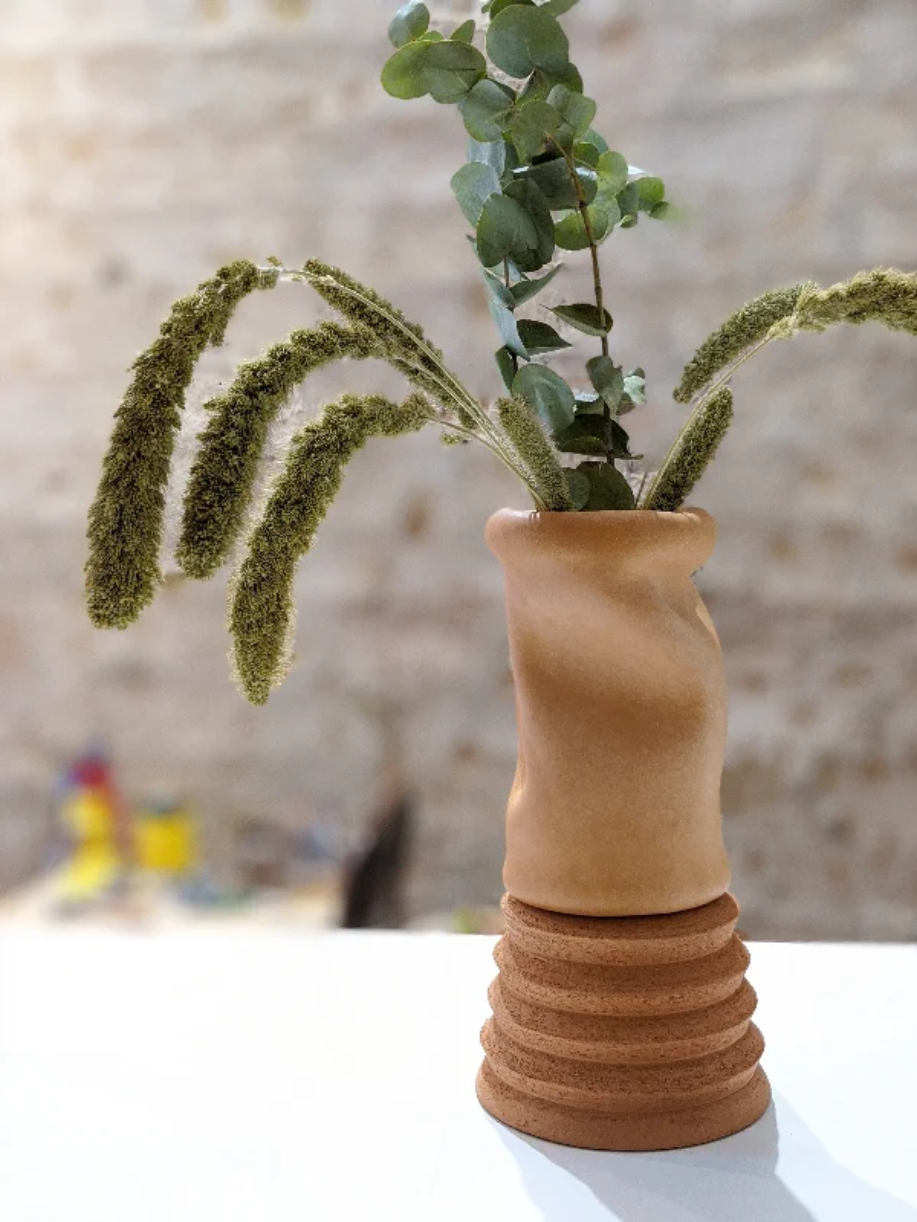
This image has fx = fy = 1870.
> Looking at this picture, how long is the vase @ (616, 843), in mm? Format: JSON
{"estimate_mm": 254}
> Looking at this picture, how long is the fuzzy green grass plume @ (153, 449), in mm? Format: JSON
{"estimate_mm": 140}
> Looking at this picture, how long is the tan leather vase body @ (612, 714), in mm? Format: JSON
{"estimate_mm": 162}
